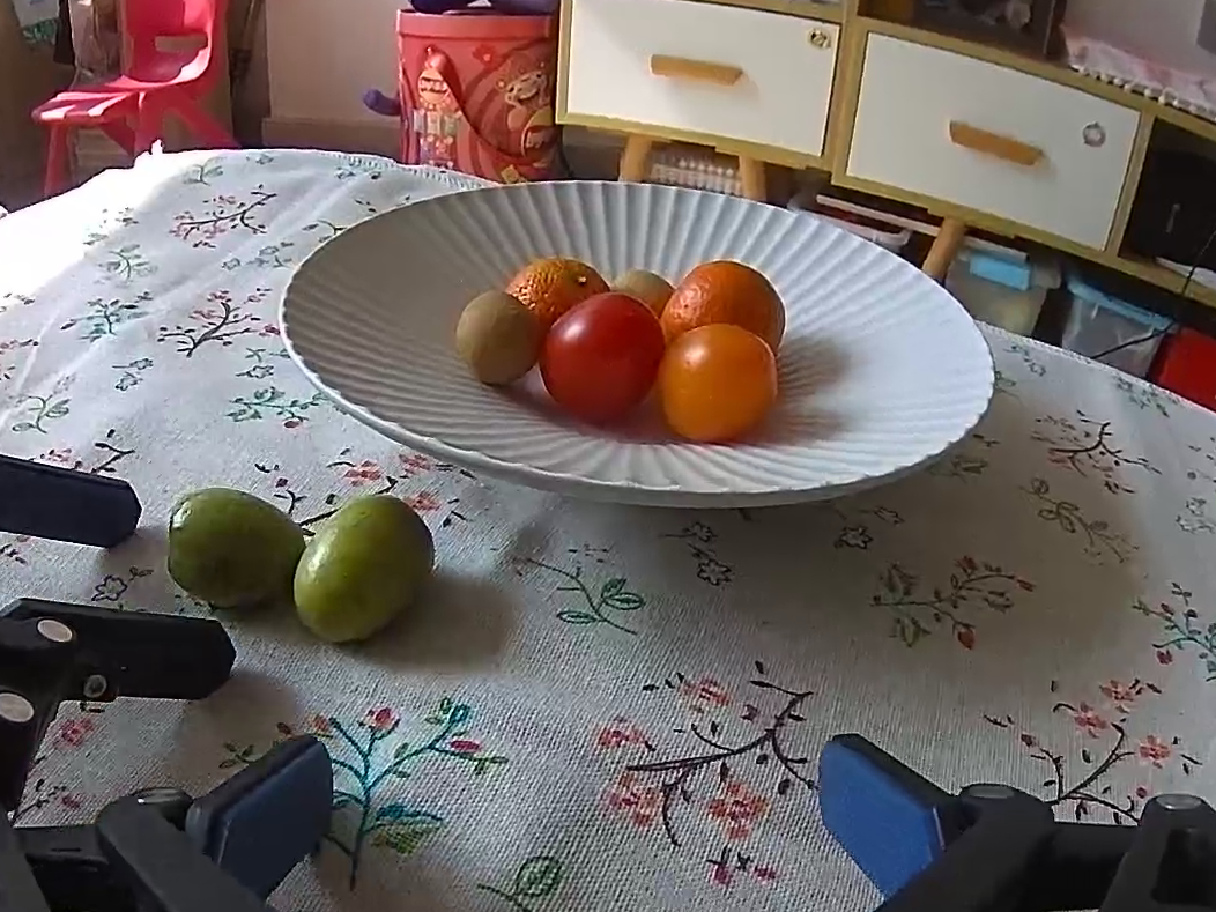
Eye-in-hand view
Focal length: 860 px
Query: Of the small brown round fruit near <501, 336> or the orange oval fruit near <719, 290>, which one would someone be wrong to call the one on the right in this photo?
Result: The small brown round fruit
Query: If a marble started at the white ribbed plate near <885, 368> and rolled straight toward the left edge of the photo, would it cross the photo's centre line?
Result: Yes
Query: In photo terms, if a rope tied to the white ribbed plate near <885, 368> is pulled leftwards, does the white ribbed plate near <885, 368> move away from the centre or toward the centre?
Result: Toward the centre
